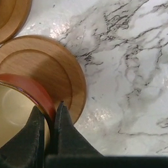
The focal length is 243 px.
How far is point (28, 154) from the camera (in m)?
0.079
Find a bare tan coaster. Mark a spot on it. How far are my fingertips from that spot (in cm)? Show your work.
Where the fingertips would meet: pixel (53, 113), depth ≈ 14.9 cm
Bare tan coaster: pixel (49, 68), depth ≈ 19.6 cm
Ahead = object depth - fingertip depth = 19.6 - 14.9 = 4.7 cm
Right of the fingertips ≈ -0.5 cm
Down from the fingertips ≈ -3.0 cm
Straight-line distance = √(ahead² + right² + down²) = √(4.7² + (-0.5)² + (-3.0)²) = 5.6 cm
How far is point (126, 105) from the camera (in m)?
0.195
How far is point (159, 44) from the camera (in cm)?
17.9
